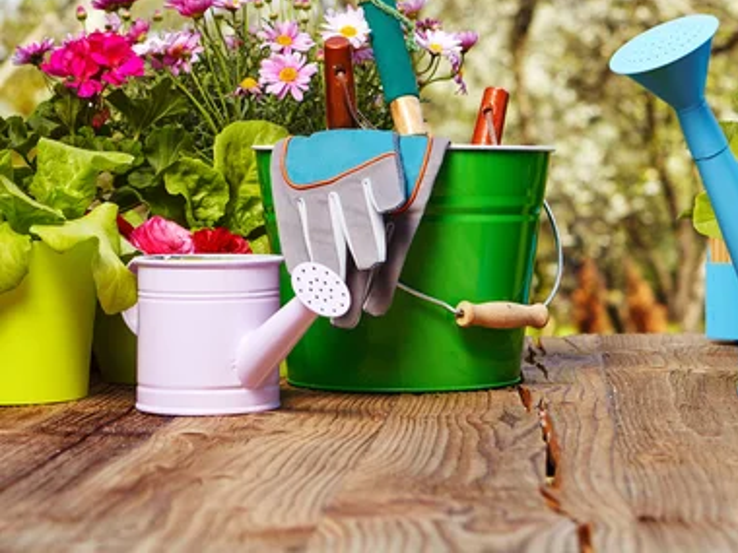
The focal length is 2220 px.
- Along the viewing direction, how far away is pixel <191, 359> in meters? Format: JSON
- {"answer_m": 1.77}
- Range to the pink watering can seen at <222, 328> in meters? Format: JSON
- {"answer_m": 1.77}
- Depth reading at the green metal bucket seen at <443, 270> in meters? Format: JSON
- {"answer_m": 1.84}
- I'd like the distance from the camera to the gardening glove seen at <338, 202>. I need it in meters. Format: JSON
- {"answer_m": 1.77}
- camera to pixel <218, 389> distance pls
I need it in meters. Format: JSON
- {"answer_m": 1.77}
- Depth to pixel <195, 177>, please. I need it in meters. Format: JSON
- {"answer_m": 1.94}
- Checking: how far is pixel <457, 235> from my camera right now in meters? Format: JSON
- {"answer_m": 1.84}
